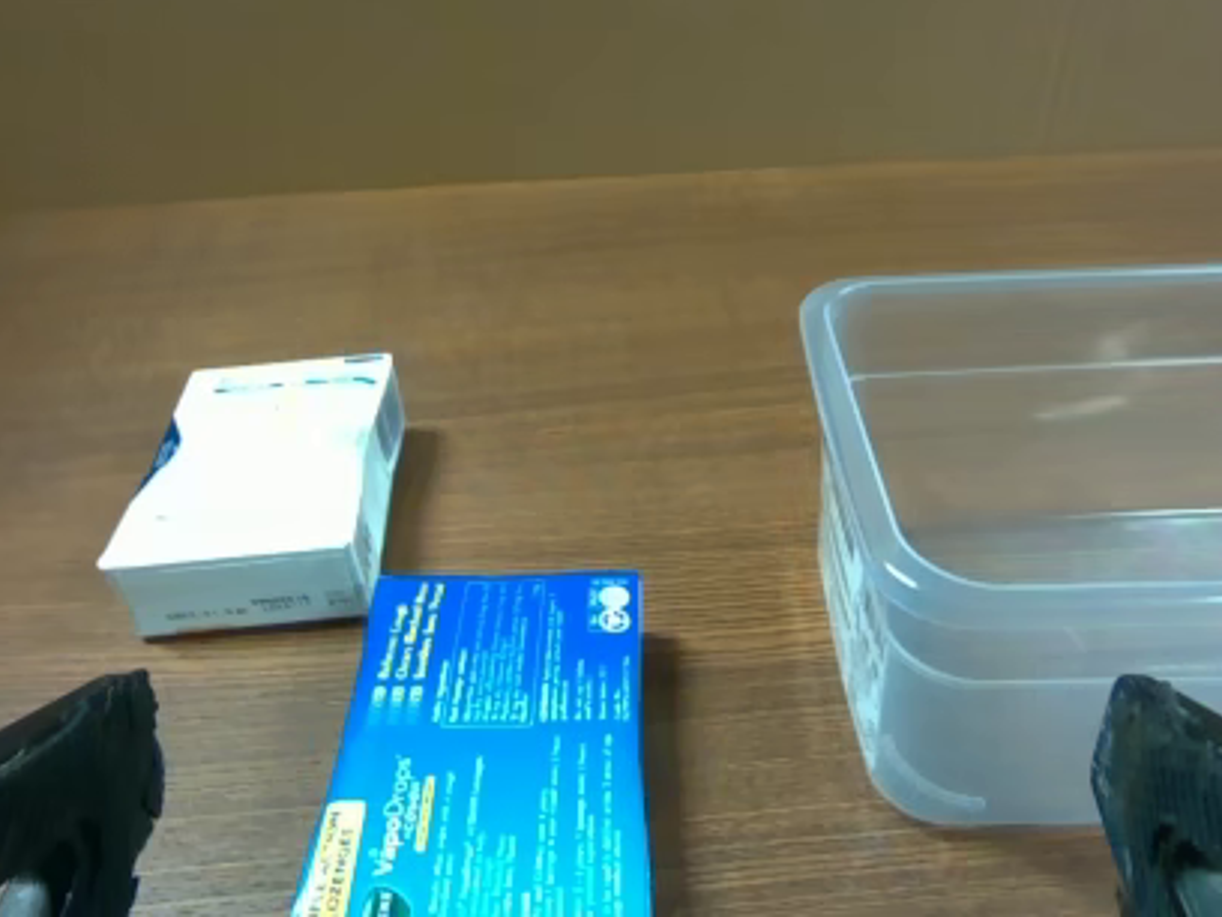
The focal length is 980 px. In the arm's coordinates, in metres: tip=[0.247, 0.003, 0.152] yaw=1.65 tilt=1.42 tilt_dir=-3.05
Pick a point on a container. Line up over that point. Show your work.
Container: pixel (1214, 477)
Spot straight below the gripper: below the image
Error right in the image ≈ 0.198 m
Error up in the image ≈ 0.203 m
Image right, in the arm's axes = (cos(yaw), sin(yaw)) = (cos(1.65), sin(1.65)) = (-0.079, 0.997)
Image up, in the arm's axes = (-sin(yaw), cos(yaw)) = (-0.997, -0.079)
Move = error right × image right + error up × image up = 0.198 × (-0.079, 0.997) + 0.203 × (-0.997, -0.079) = (-0.218, 0.181) m
New position = tip + move = (0.247, 0.003) + (-0.218, 0.181) = (0.029, 0.184) m
Length of the move = √((-0.218)² + 0.181²) = 0.283 m
Lined up already (within 0.02 m)? 0.283 ≥ 0.02, so no
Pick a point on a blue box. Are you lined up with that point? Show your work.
Blue box: pixel (483, 822)
Spot straight below the gripper: below the image
Error right in the image ≈ -0.042 m
Error up in the image ≈ 0.071 m
Image right, in the arm's axes = (cos(yaw), sin(yaw)) = (cos(1.65), sin(1.65)) = (-0.079, 0.997)
Image up, in the arm's axes = (-sin(yaw), cos(yaw)) = (-0.997, -0.079)
Move = error right × image right + error up × image up = -0.042 × (-0.079, 0.997) + 0.071 × (-0.997, -0.079) = (-0.067, -0.047) m
New position = tip + move = (0.247, 0.003) + (-0.067, -0.047) = (0.180, -0.044) m
Length of the move = √((-0.067)² + (-0.047)²) = 0.082 m
Lined up (within 0.02 m)? 0.082 ≥ 0.02, so no
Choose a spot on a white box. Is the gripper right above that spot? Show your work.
White box: pixel (250, 537)
Spot straight below the gripper: below the image
Error right in the image ≈ -0.126 m
Error up in the image ≈ 0.161 m
Image right, in the arm's axes = (cos(yaw), sin(yaw)) = (cos(1.65), sin(1.65)) = (-0.079, 0.997)
Image up, in the arm's axes = (-sin(yaw), cos(yaw)) = (-0.997, -0.079)
Move = error right × image right + error up × image up = -0.126 × (-0.079, 0.997) + 0.161 × (-0.997, -0.079) = (-0.151, -0.138) m
New position = tip + move = (0.247, 0.003) + (-0.151, -0.138) = (0.096, -0.135) m
Length of the move = √((-0.151)² + (-0.138)²) = 0.205 m
Lined up (within 0.02 m)? 0.205 ≥ 0.02, so no
